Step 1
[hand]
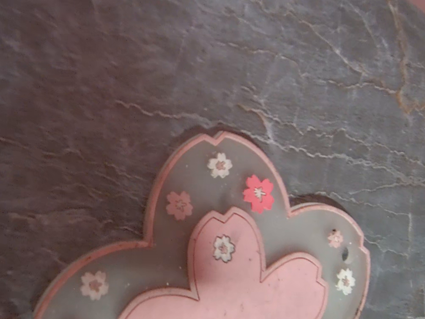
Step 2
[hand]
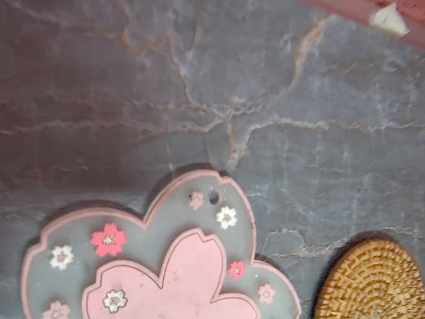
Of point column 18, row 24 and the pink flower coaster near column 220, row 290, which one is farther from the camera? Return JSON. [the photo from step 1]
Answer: {"answer": "pink flower coaster near column 220, row 290"}
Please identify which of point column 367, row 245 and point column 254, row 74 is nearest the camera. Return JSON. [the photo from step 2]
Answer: {"answer": "point column 254, row 74"}
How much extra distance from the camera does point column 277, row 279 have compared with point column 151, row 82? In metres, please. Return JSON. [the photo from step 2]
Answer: {"answer_m": 0.037}
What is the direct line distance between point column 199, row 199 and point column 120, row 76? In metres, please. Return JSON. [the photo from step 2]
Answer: {"answer_m": 0.069}
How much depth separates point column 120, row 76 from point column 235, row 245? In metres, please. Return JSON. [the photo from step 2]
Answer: {"answer_m": 0.030}
